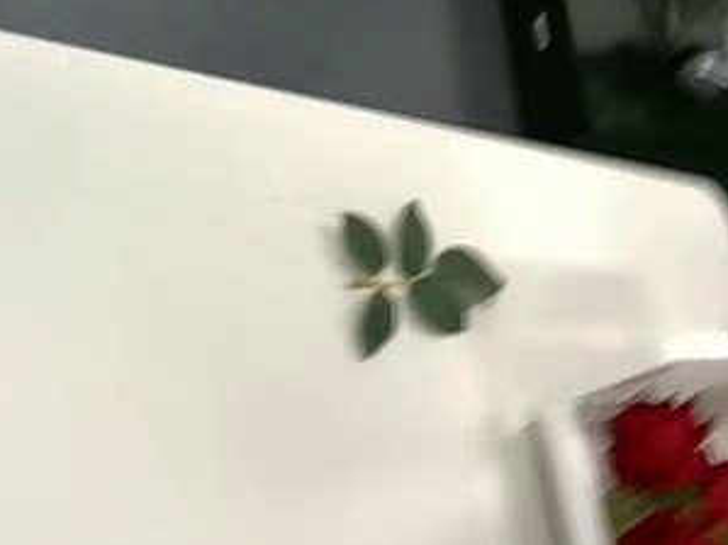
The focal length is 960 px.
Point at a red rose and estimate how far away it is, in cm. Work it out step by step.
Pixel: (646, 446)
Edge pixels: (612, 446), (702, 446)
Size in pixels = 702 - 612 = 90 px
Physical size ~ 6.4 cm
Distance from the camera = focal length * physical size / size in pixels = 960 * 6.4 / 90 = 68.3 cm
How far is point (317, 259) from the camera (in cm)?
59.0
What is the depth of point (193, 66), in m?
1.60
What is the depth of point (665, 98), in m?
2.36
